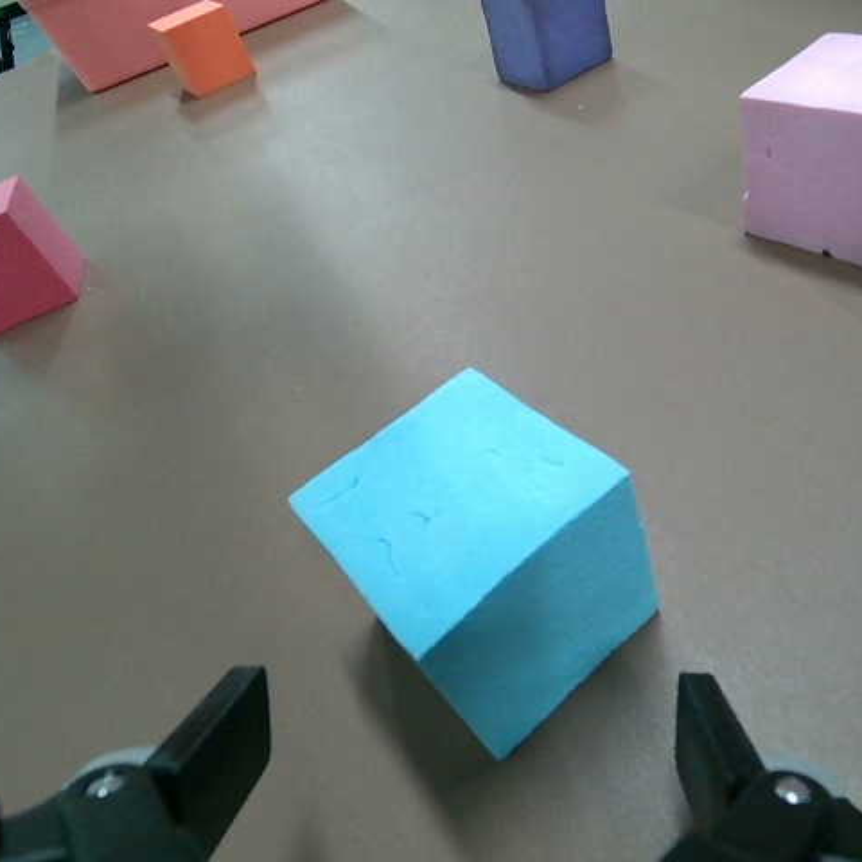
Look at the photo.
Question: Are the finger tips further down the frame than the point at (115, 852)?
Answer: No.

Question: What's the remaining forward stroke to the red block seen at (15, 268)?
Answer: 248 mm forward.

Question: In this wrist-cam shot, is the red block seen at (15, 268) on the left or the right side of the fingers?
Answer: Looks like left.

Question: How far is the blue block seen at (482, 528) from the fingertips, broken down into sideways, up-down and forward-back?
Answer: 2 mm to the right, 42 mm up and 14 mm back in the hand's frame.

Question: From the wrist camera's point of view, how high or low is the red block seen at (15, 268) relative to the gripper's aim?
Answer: Just 127 mm up.

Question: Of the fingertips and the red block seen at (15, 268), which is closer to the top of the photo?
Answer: The red block seen at (15, 268) is nearer the top of the photo than the fingertips.

